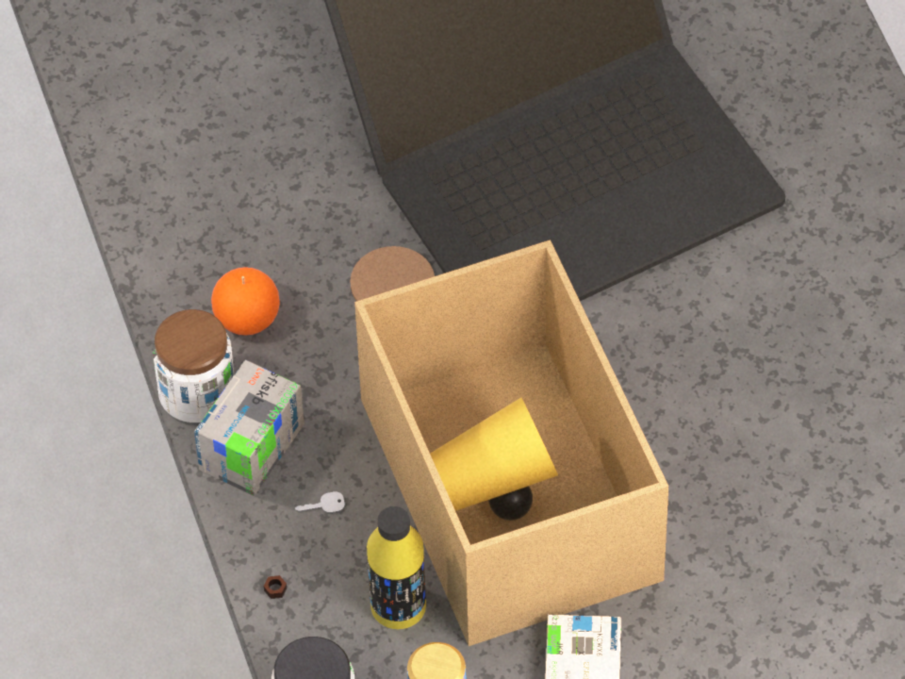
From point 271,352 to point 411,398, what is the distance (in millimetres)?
151

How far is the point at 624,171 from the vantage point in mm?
4138

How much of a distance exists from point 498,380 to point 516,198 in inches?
8.53

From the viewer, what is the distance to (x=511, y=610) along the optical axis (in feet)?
12.522

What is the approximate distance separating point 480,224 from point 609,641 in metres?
0.510

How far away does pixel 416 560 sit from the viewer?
3.768m

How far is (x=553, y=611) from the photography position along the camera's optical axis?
384.8cm

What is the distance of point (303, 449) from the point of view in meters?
3.970

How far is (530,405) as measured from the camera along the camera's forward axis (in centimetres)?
399.1

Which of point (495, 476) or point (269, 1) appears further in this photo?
point (269, 1)

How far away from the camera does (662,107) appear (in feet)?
13.722

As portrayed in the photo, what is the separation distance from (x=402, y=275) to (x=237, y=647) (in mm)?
798

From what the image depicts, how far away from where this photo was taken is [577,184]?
4129 mm

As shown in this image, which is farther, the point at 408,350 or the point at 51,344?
the point at 51,344

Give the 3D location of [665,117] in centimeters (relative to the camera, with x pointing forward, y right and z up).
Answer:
(417.5, 21.9, 22.9)

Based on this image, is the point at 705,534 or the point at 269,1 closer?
the point at 705,534

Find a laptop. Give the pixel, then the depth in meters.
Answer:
(547, 132), 4.168 meters

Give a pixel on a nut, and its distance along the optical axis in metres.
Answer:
(275, 581), 3.879 metres

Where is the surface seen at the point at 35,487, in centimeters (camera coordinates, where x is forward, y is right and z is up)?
(485.5, -50.0, -17.7)
